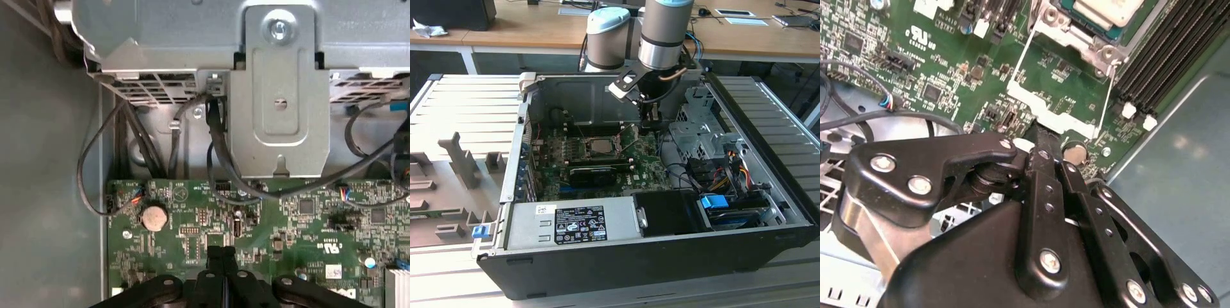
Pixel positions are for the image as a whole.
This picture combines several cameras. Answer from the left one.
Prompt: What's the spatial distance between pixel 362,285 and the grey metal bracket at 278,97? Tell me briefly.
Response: It's about 7.1 in.

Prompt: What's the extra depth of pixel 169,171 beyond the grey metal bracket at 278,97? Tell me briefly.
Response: I'd say 3.8 in.

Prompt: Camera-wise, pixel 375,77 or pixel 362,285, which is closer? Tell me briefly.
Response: Pixel 375,77 is nearer the lens.

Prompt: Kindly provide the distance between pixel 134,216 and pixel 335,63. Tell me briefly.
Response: They're about 6.9 in apart.

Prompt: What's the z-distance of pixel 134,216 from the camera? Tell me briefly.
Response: The camera is 8.2 in from pixel 134,216.

